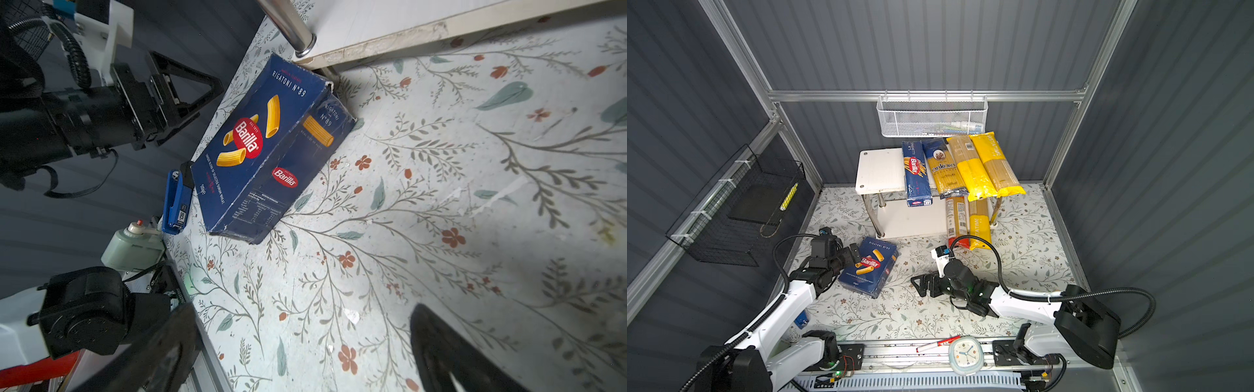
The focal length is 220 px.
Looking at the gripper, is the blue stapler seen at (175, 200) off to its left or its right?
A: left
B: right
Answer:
A
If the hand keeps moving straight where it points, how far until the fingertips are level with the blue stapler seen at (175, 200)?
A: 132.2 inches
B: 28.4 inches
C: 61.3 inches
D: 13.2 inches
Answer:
D
